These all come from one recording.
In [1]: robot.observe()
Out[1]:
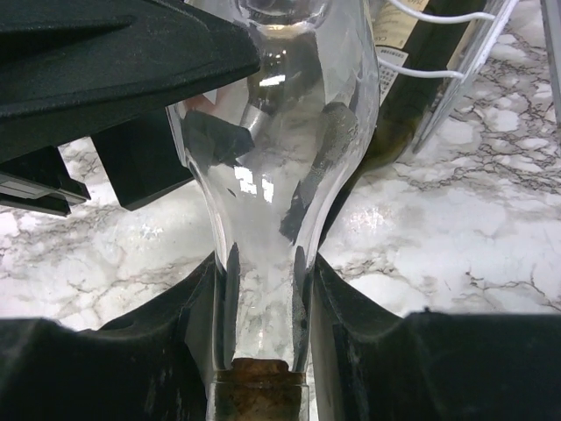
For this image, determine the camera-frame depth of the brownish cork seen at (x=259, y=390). ~0.111 meters
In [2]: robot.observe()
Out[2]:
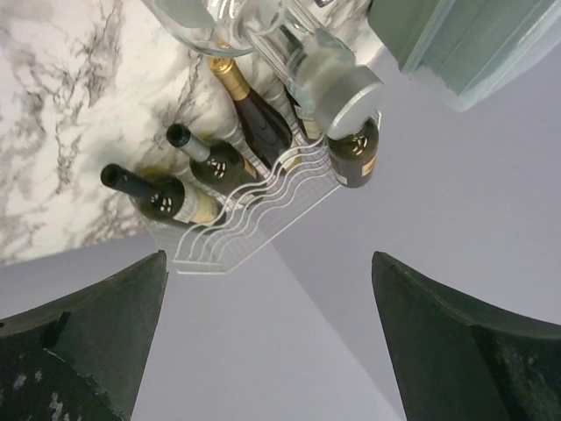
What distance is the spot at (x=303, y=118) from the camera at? ~0.532 meters
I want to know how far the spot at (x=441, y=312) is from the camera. ~0.081 meters
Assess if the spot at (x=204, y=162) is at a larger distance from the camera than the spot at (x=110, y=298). yes
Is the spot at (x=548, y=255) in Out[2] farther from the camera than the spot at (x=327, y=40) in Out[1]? yes
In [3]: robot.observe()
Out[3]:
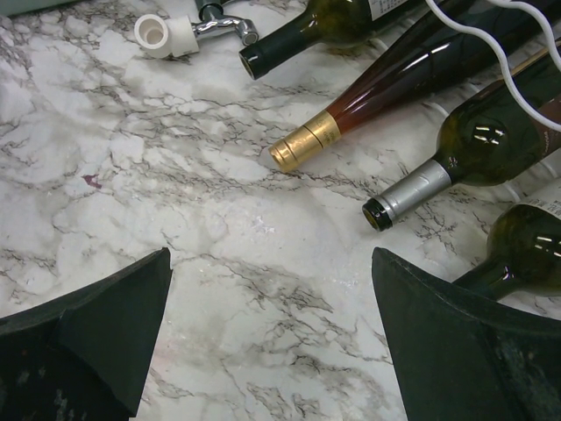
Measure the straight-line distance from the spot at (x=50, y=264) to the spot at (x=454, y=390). ~0.396 meters
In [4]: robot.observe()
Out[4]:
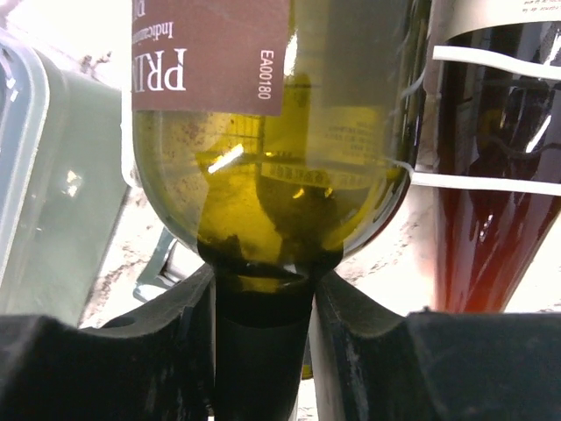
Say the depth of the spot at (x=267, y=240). ~0.090 meters
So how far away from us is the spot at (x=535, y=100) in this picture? ~0.142 meters
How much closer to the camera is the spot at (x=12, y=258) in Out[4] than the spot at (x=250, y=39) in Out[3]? 0.189 meters
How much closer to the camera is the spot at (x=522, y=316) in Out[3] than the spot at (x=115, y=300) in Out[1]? 0.269 meters
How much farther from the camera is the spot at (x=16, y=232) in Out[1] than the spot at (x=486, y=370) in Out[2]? 0.305 meters
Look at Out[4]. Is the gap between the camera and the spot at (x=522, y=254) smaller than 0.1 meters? no
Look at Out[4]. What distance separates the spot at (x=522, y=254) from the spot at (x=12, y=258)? ~0.268 meters
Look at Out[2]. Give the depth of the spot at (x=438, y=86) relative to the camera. ~0.493 meters
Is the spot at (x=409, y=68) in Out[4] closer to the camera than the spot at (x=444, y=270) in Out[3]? yes
